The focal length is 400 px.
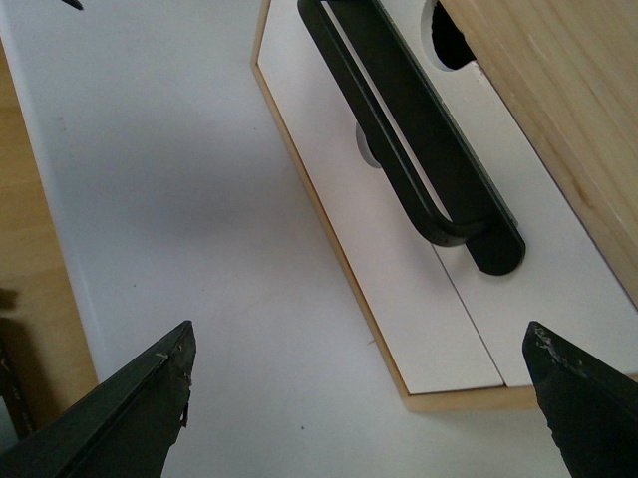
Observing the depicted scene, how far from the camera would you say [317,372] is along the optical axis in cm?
29.2

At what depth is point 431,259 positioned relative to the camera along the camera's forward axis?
226 millimetres

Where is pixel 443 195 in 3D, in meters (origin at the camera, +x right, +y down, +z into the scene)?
(0.056, -0.022, 0.179)

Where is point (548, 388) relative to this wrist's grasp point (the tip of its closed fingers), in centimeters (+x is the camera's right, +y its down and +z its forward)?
(4.5, 1.1, -1.0)

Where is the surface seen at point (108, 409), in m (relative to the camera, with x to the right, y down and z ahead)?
(-0.037, 0.029, 0.069)

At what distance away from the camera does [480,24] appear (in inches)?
6.37

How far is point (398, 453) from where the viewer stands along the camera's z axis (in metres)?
0.286

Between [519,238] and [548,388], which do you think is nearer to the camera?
[548,388]

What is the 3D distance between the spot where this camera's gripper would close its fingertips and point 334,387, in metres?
0.209

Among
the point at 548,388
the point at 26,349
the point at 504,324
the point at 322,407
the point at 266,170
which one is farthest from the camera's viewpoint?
the point at 26,349

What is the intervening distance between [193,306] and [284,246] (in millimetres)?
85

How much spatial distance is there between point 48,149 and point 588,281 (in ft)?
1.165

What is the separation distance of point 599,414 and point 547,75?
13.7cm

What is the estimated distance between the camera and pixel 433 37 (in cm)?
19.4

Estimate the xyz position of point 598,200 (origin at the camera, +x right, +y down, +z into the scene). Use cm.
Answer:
(10.0, -1.5, 14.1)

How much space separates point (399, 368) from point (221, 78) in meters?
0.305

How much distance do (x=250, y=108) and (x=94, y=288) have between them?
20.9cm

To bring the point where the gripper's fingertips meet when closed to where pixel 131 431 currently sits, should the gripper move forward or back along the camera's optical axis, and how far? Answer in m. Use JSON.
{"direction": "back", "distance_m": 0.028}

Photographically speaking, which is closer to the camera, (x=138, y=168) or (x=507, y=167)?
(x=507, y=167)

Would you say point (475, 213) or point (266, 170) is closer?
point (475, 213)

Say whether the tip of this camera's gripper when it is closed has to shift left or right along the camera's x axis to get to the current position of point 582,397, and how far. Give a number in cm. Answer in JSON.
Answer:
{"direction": "right", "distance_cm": 4.6}

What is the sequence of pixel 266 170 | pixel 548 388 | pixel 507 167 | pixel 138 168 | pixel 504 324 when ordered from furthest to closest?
pixel 266 170, pixel 138 168, pixel 504 324, pixel 507 167, pixel 548 388

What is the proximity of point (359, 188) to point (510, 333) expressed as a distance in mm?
136

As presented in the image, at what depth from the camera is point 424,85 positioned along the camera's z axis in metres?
0.193

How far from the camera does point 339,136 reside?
0.280m

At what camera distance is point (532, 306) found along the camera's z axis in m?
0.174

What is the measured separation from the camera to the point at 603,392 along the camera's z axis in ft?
0.247
